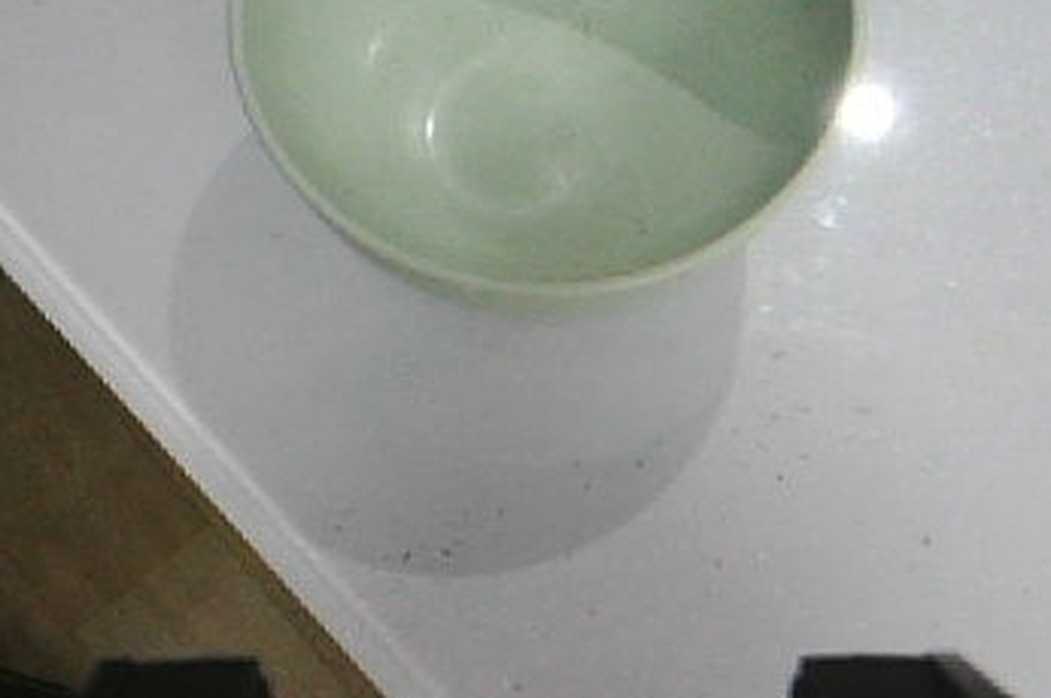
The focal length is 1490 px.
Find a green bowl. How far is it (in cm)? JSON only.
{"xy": [545, 22], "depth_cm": 36.6}
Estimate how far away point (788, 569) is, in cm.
33.7
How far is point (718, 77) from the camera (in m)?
0.351
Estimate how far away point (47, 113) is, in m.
0.375
